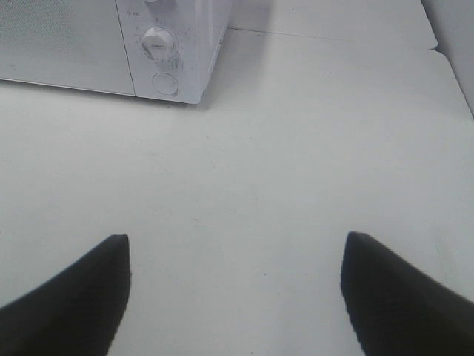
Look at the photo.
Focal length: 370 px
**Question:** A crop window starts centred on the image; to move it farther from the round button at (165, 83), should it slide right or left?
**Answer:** right

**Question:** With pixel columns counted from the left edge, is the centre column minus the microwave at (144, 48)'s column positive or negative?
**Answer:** positive

